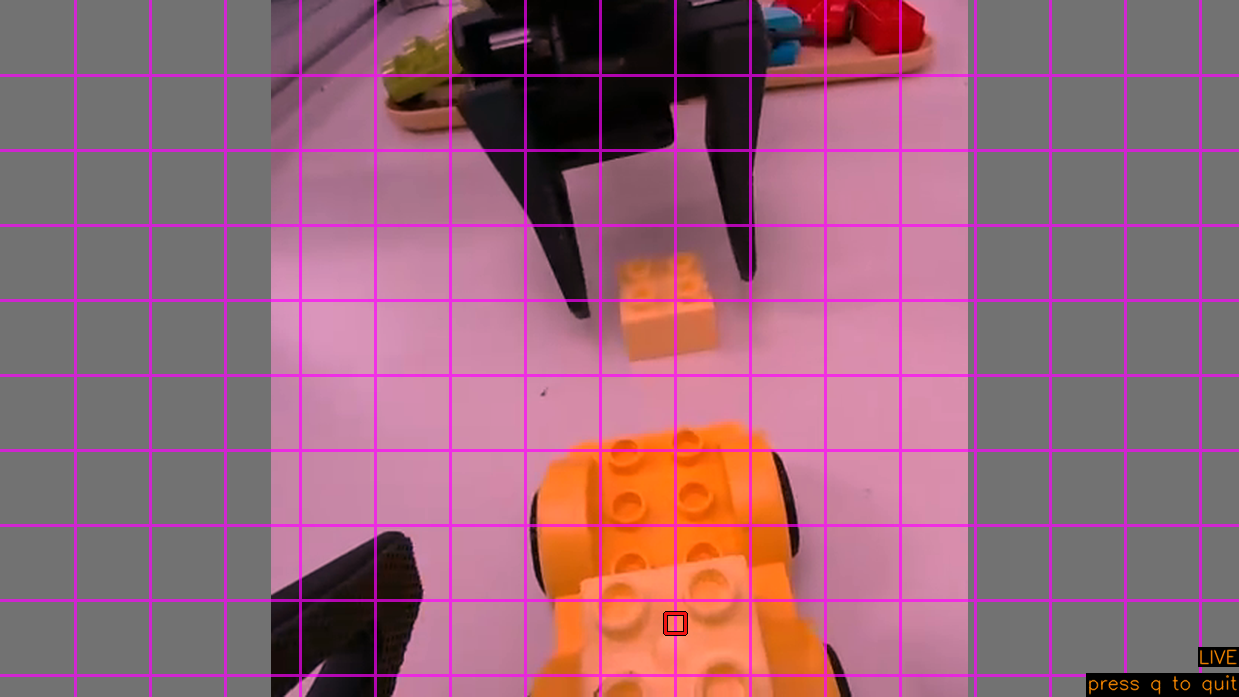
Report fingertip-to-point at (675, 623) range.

0.016m

